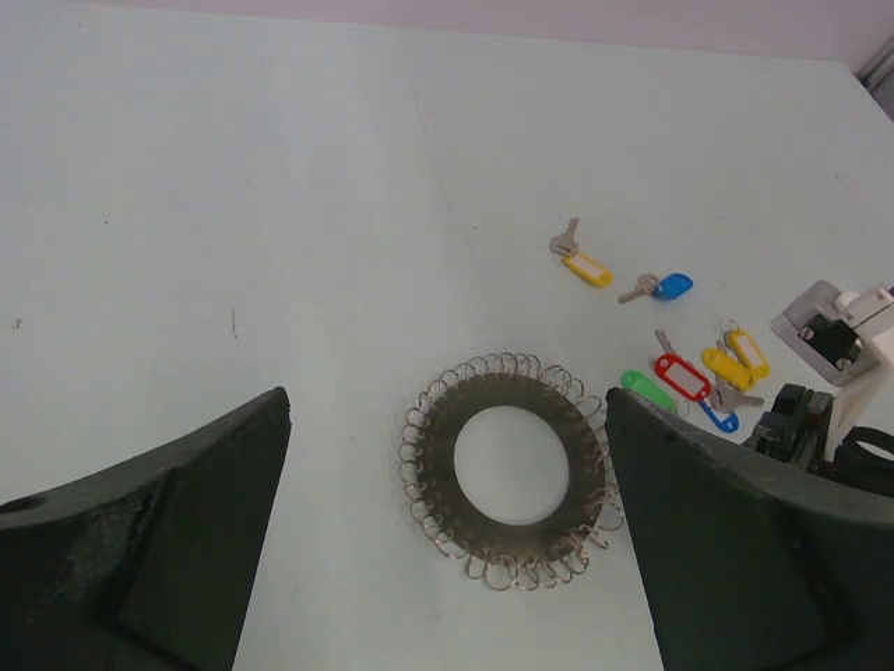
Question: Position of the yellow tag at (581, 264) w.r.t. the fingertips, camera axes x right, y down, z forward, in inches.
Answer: (4.6, -3.3, 13.1)

